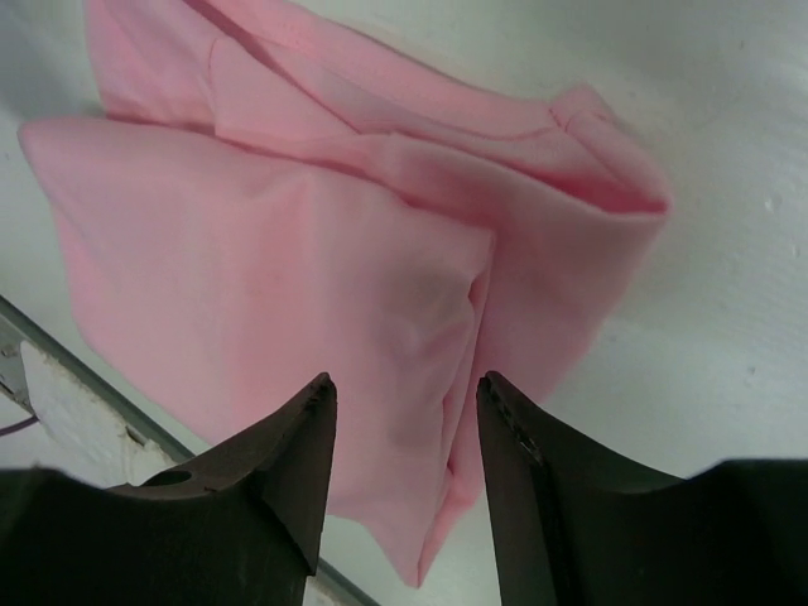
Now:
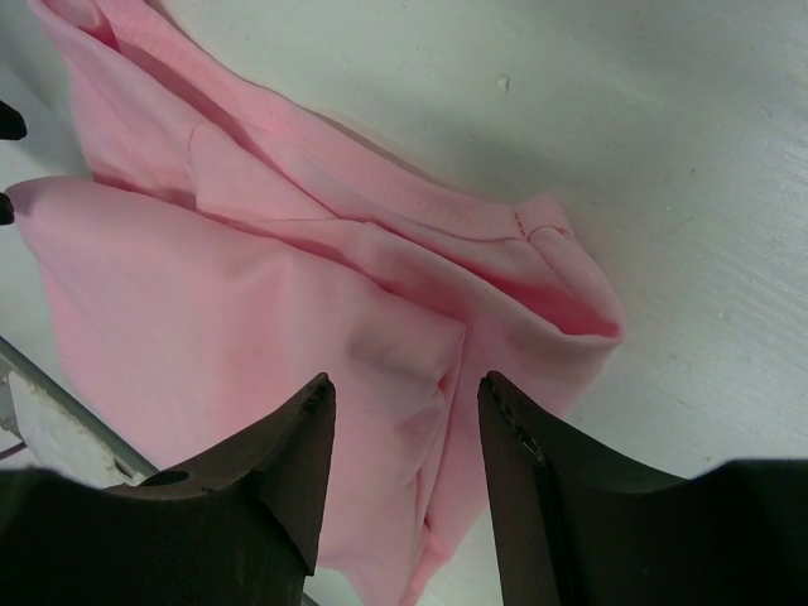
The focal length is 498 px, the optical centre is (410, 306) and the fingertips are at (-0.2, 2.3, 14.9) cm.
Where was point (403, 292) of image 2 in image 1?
[430, 203]
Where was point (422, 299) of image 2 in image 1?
[450, 207]
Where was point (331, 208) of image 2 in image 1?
[354, 125]
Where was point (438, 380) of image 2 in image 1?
[468, 293]
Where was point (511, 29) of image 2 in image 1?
out of view
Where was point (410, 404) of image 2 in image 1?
[436, 321]
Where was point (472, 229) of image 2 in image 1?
[505, 127]
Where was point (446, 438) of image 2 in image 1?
[475, 355]
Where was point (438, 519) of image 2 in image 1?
[462, 460]
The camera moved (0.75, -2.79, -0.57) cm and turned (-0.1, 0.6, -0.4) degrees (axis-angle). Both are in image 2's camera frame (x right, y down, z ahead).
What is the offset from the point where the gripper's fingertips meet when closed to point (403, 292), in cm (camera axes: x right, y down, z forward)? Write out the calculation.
In image 1: (430, 203)
Lens distortion: small
Without the rotation = (430, 203) rotated by (0.1, -0.6, 0.4) degrees = (426, 202)
Parallax in y = 202 − 292 = -90 px
Pixels from centre = 202 − 306 = -104 px
Depth = (focal length × move down − pixels from centre × move ahead) ÷ parallax = (498 × (-2.79) − (-104) × (-0.57)) ÷ (-90) = (-1389.42 − 59.28) ÷ (-90) = -1448.7 ÷ (-90) = 16.1 cm
Right of the camera = (x − centre x) × depth ÷ focal length = (403 − 410) × 16.1 ÷ 498 = -0.2 cm
Down from the camera = (y − centre y) × depth ÷ focal length = (292 − 306) × 16.1 ÷ 498 = -0.5 cm
Offset = (right, down, depth) − fingertips = (-0.2, -0.5, 16.1) − (-0.2, 2.3, 14.9) = (0.0, -2.8, 1.2) cm
If I closed now, would that point be between the fingertips? no
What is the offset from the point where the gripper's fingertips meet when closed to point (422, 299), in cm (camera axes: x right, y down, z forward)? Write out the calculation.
In image 1: (450, 207)
Lens distortion: small
Without the rotation = (450, 207) rotated by (0.1, -0.6, 0.4) degrees = (445, 206)
Parallax in y = 206 − 299 = -93 px
Pixels from centre = 206 − 306 = -100 px
Depth = (focal length × move down − pixels from centre × move ahead) ÷ parallax = (498 × (-2.79) − (-100) × (-0.57)) ÷ (-93) = (-1389.42 − 57) ÷ (-93) = -1446.42 ÷ (-93) = 15.6 cm
Right of the camera = (x − centre x) × depth ÷ focal length = (422 − 410) × 15.6 ÷ 498 = 0.4 cm
Down from the camera = (y − centre y) × depth ÷ focal length = (299 − 306) × 15.6 ÷ 498 = -0.2 cm
Offset = (right, down, depth) − fingertips = (0.4, -0.2, 15.6) − (-0.2, 2.3, 14.9) = (0.6, -2.5, 0.7) cm
If I closed now, would that point be between the fingertips? no
